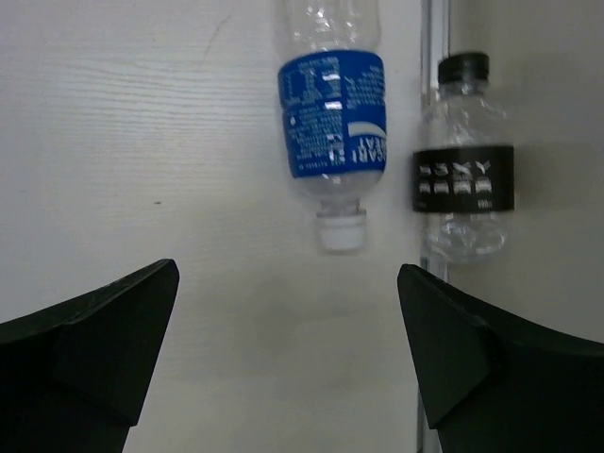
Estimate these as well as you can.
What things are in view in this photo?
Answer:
A blue-labelled bottle with a white cap, a black-labelled bottle with a black cap, a pale surface with a narrow strip along it, and two dark gripper fingers.
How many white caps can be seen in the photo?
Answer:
There is one white cap.
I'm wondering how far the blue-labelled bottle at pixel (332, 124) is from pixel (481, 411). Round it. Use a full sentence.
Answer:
The direct distance between pixel (481, 411) and the blue-labelled bottle at pixel (332, 124) works out to 7 in.
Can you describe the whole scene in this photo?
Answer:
Two clear plastic bottles lie on a pale, dimly lit surface, one with a blue label and white cap and the other with a black label and black cap. A narrow strip runs along the surface near the right side. Two dark gripper fingers reach in from the lower left and lower right.
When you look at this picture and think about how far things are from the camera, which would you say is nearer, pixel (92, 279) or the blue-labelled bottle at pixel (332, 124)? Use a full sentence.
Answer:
Measured from the camera, the closer of pixel (92, 279) and the blue-labelled bottle at pixel (332, 124) is the blue-labelled bottle at pixel (332, 124).
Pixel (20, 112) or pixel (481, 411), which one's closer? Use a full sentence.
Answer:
Comparing how far pixel (481, 411) and pixel (20, 112) are from the camera, the nearer is pixel (481, 411).
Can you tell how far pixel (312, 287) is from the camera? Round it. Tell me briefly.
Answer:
The z-distance from the camera to pixel (312, 287) is 11 in.
